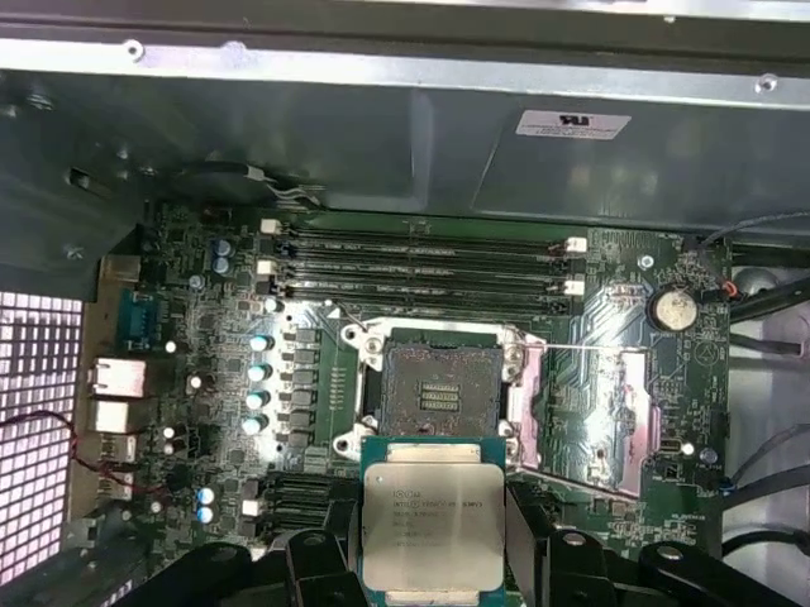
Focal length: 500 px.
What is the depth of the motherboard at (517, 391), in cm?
25.2
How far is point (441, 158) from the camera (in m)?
0.182
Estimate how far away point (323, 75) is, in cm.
10.9
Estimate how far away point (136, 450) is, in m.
0.242
